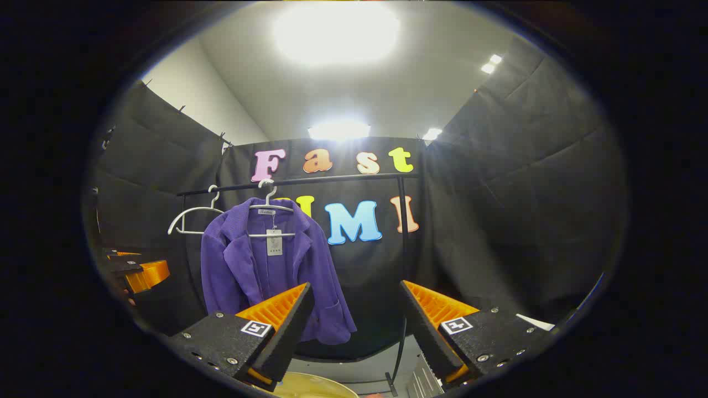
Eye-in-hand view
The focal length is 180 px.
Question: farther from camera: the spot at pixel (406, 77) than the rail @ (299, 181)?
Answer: yes

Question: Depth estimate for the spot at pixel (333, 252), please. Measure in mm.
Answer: about 1054 mm

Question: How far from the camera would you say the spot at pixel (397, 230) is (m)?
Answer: about 1.155 m

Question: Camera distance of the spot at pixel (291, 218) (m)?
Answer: about 0.543 m

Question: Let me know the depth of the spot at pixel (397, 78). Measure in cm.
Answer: about 177.4 cm

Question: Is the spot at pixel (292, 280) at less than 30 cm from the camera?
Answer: no

